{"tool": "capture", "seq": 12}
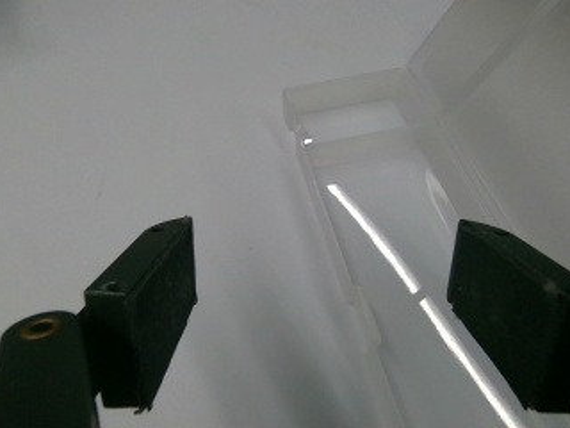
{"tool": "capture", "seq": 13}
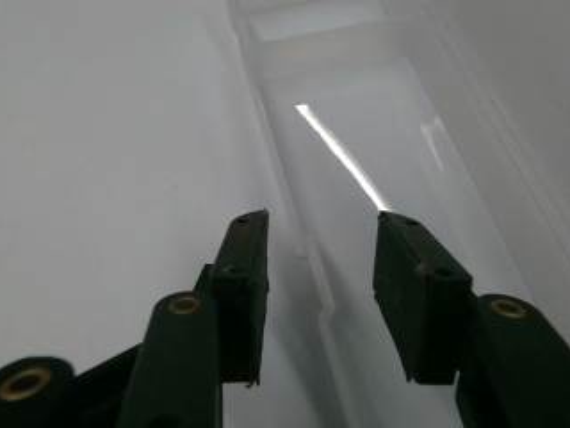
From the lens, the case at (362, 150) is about 6 in away.
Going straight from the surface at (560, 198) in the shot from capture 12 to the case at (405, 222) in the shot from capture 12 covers 3 in.
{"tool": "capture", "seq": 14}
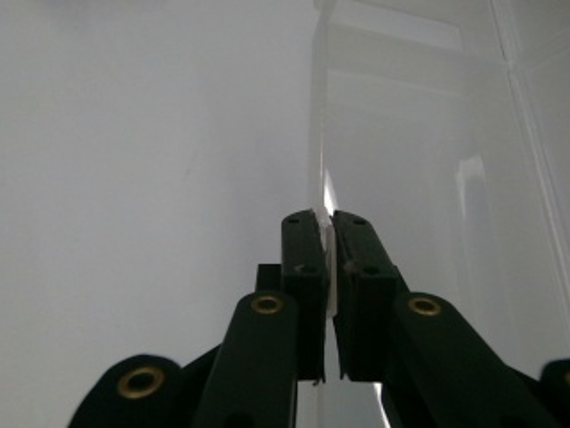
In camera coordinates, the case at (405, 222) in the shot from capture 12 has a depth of 8 in.
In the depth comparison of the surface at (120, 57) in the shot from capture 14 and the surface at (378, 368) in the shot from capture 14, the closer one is the surface at (378, 368) in the shot from capture 14.
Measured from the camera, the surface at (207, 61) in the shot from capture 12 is 10 in away.
